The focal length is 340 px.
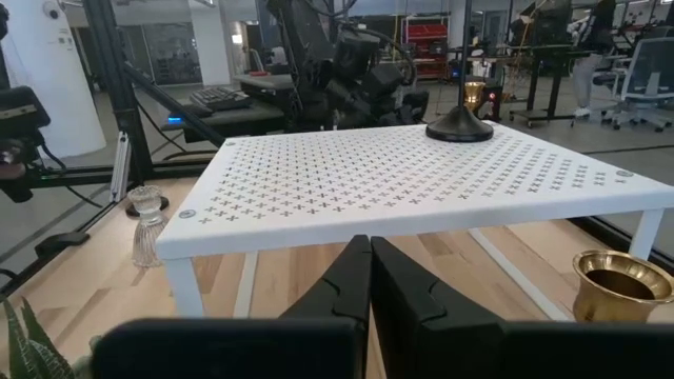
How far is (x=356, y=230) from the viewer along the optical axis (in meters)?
0.201

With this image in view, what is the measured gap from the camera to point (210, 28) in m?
3.018

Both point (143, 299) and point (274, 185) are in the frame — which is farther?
point (143, 299)

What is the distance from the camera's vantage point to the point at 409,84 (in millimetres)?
540

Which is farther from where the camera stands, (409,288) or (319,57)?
(319,57)

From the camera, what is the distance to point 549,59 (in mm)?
3450

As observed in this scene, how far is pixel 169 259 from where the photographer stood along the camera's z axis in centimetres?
19.3

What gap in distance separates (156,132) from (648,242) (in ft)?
2.969

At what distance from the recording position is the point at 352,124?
0.538 meters

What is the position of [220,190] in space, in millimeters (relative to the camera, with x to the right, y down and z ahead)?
(-87, -1, 252)

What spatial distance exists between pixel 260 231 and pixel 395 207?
0.083m

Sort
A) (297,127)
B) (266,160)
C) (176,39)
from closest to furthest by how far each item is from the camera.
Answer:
(266,160) < (297,127) < (176,39)

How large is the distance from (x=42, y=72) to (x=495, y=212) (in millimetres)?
4269

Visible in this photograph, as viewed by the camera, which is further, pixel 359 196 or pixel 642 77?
pixel 642 77

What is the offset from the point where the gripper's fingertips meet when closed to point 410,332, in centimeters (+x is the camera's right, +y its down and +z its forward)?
(0.3, 0.7, -4.8)

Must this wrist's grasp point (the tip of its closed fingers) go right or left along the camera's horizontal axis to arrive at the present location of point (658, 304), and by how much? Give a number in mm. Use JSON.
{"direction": "right", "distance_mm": 109}

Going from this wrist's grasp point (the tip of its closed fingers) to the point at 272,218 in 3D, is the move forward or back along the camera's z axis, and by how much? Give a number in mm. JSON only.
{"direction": "forward", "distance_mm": 97}

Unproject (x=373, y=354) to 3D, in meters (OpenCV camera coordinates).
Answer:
(0.030, 0.140, 0.291)

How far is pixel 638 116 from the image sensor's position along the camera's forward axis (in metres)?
3.556

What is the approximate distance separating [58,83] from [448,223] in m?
4.188

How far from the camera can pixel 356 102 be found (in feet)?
1.763

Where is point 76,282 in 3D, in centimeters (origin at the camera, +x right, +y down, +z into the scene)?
(-31.8, 11.1, 40.8)

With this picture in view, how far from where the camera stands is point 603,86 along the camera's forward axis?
142.22 inches

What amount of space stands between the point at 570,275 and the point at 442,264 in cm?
13.6

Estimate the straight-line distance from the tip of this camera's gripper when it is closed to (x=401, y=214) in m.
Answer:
0.100

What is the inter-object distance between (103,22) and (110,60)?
0.065 metres

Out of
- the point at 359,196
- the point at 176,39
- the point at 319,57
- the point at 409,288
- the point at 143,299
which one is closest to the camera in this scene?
the point at 409,288
